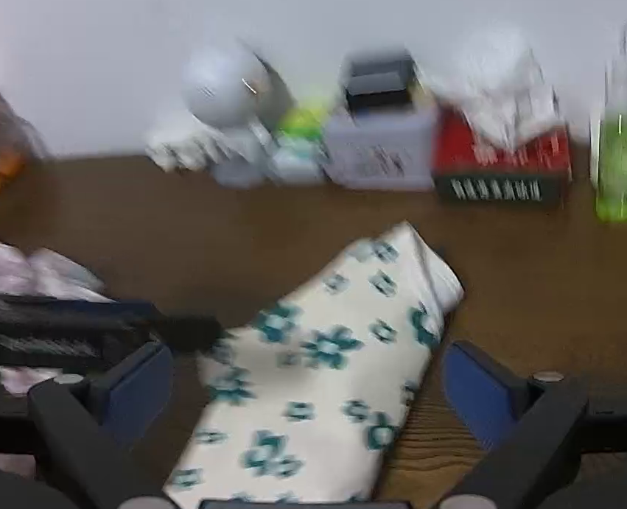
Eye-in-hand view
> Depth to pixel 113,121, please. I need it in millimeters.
Roughly 666 mm.
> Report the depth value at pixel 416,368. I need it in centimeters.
Roughly 30.4 cm.
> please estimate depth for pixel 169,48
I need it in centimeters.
Somewhere near 55.1 cm.
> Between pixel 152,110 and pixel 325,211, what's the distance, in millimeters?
Just about 290 mm.
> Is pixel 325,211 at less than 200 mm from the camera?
No
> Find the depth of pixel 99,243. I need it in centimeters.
Maybe 53.9 cm.
